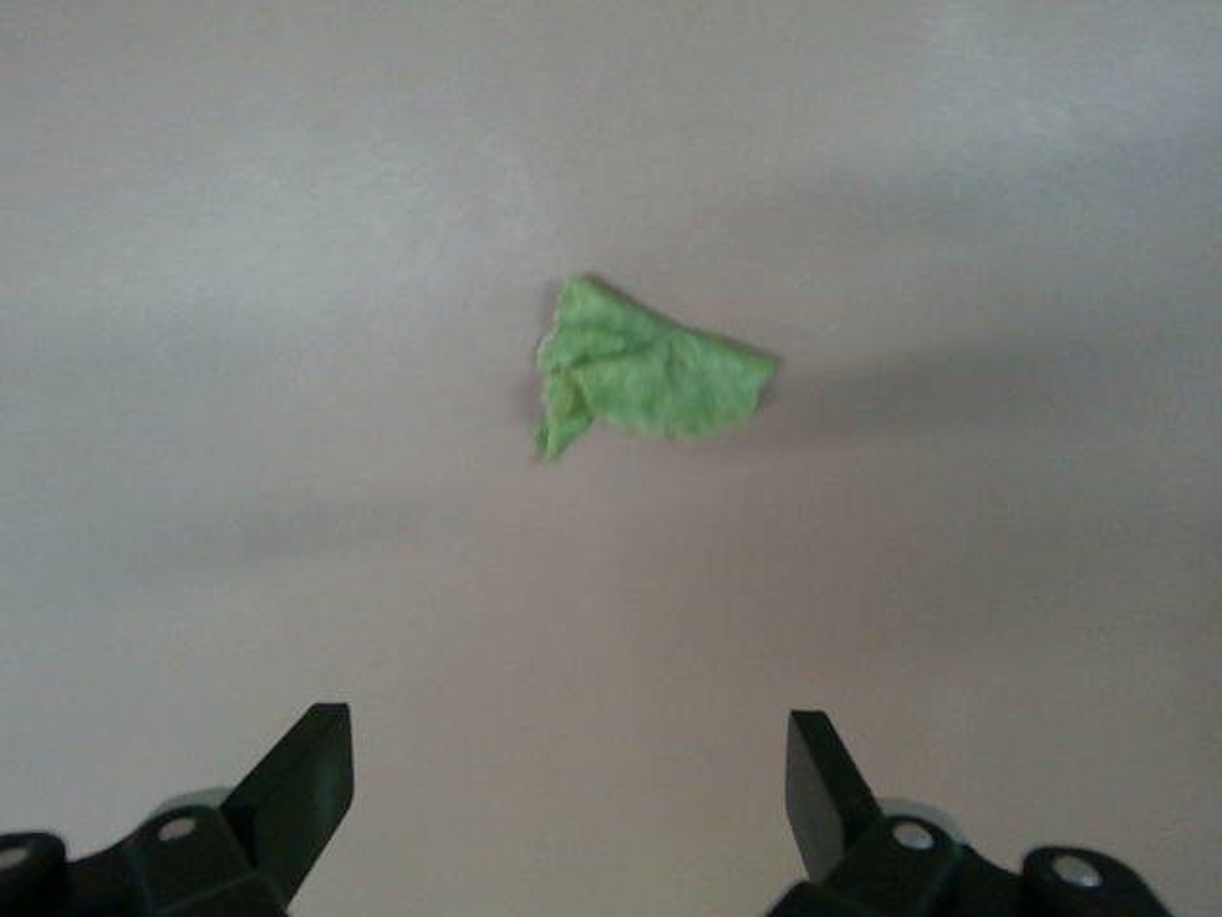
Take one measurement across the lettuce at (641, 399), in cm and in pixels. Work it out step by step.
Physical size ≈ 10.0 cm
Edge pixels: (539, 355), (716, 431)
Size in the image = √((716 − 539)² + (431 − 355)²) = 193 px
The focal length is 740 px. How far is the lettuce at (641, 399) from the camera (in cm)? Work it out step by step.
Distance = focal length × physical size ÷ size in the image = 740 × 10.0 ÷ 193 = 38.3 cm
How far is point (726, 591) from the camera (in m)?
0.423
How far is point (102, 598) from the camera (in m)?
0.434
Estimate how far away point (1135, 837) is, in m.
0.469
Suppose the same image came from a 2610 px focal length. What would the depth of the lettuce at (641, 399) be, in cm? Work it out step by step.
Distance = focal length × physical size ÷ size in the image = 2610 × 10.0 ÷ 193 = 135.2 cm
